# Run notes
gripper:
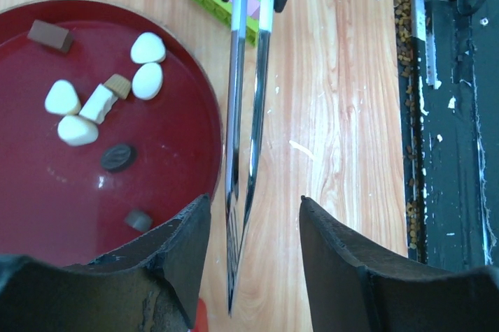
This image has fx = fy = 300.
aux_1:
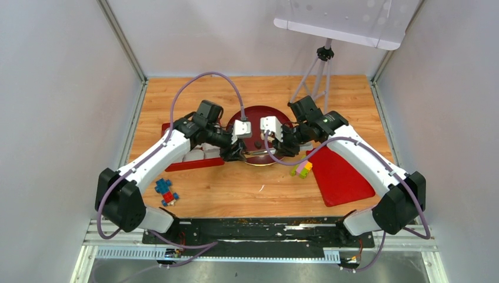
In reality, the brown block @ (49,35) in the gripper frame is 2.4 cm wide.
